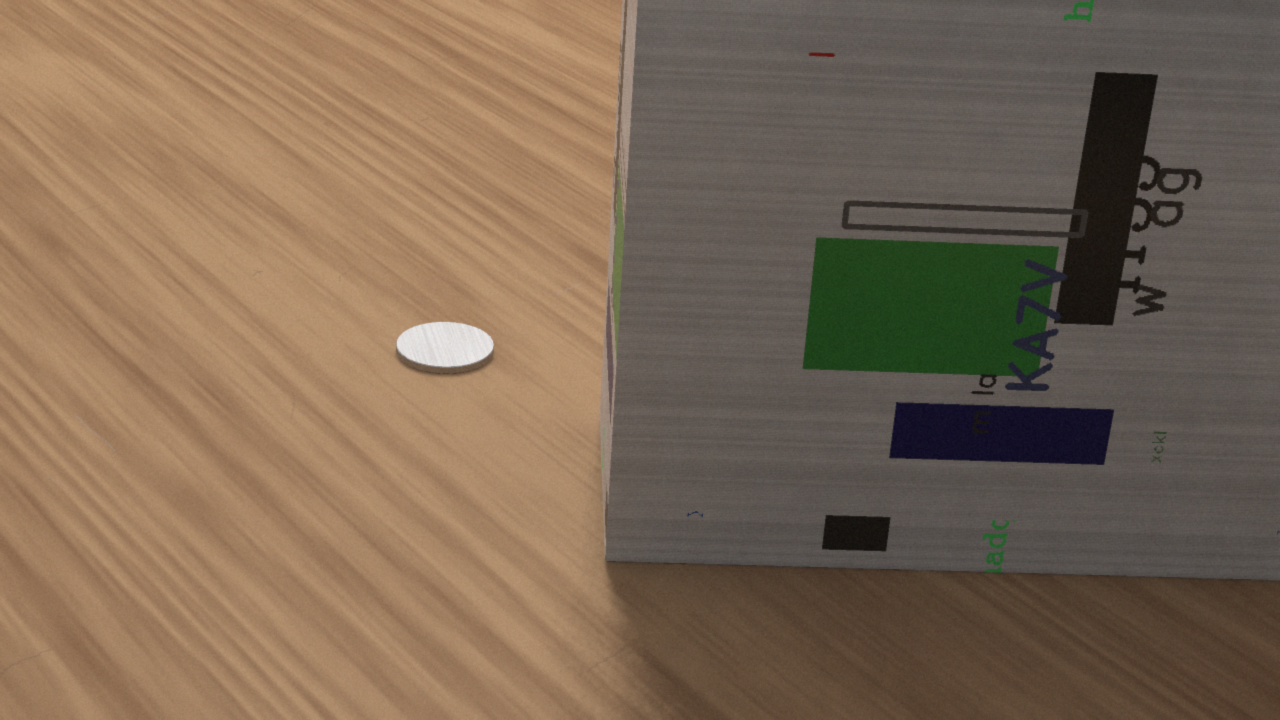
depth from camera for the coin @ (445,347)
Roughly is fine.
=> It's about 509 millimetres away.
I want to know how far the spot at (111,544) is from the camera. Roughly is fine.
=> Close to 429 millimetres.
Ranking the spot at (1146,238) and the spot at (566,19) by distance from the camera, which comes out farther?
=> The spot at (566,19), by depth.
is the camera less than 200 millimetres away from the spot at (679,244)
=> Nope
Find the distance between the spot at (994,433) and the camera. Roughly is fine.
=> Depth: 422 millimetres.
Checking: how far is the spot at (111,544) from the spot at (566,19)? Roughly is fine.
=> The distance is about 353 millimetres.
